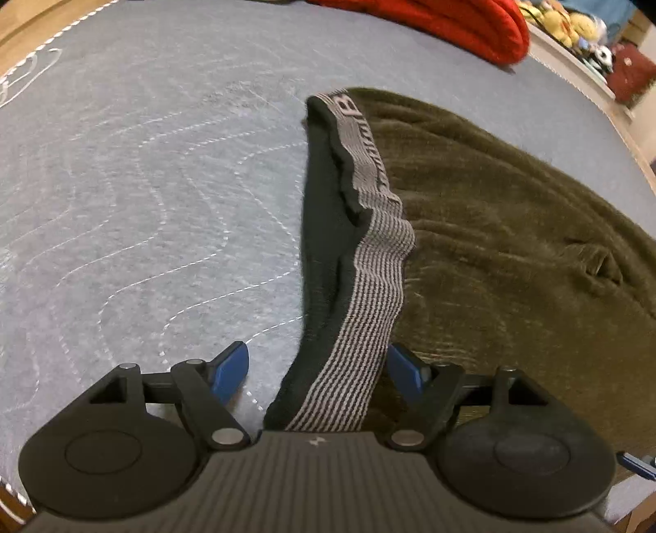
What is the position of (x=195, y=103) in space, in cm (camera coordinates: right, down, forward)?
(-13.3, -18.2, 26.6)

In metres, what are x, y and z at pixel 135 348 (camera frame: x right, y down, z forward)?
(-0.117, 0.047, 0.162)

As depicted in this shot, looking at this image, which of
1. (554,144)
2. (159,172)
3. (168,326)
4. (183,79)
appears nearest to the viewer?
(168,326)

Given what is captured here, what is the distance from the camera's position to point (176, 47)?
32.5 centimetres

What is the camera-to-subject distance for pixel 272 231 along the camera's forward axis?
0.21 meters

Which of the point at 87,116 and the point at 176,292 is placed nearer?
the point at 176,292

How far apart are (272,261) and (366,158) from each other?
11.1 centimetres

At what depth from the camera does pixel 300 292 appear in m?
0.20

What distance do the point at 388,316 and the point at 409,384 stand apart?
2.21 inches

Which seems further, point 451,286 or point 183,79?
point 183,79

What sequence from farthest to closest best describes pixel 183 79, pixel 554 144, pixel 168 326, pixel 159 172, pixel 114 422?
pixel 554 144
pixel 183 79
pixel 159 172
pixel 168 326
pixel 114 422

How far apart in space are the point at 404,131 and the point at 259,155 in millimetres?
136

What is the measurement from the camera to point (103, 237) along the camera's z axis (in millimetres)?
187

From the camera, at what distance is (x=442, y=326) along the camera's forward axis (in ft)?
0.62

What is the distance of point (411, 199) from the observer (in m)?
0.23

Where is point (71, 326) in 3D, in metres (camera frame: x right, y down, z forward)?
(-0.172, 0.036, 0.154)

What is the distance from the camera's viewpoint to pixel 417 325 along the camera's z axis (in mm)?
187

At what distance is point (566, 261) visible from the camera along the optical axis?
0.792 ft

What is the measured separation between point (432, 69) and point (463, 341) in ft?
1.57

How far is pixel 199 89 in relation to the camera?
0.913 ft

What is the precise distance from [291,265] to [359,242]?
5.6cm

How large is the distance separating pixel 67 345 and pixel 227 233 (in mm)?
144

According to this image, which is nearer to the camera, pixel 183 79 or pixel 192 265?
pixel 192 265
